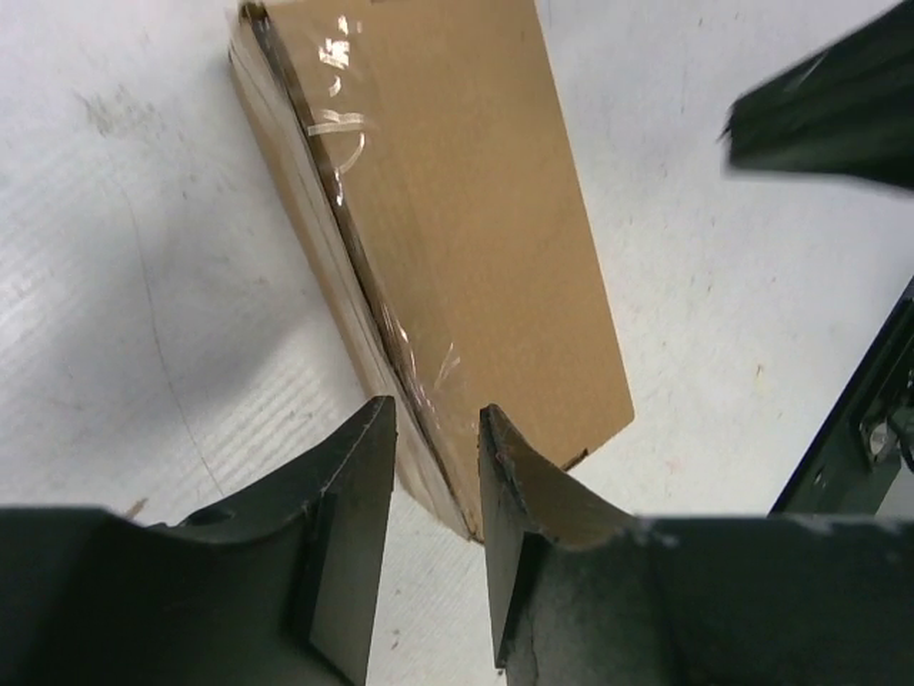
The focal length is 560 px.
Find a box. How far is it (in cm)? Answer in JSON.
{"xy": [407, 125], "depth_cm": 16.7}
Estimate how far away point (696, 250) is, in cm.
32.9
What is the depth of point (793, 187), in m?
0.37
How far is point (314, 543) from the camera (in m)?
0.07
